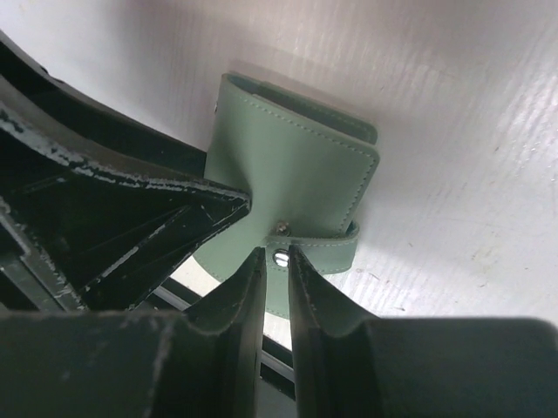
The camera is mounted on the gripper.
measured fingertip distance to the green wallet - 4.1 cm
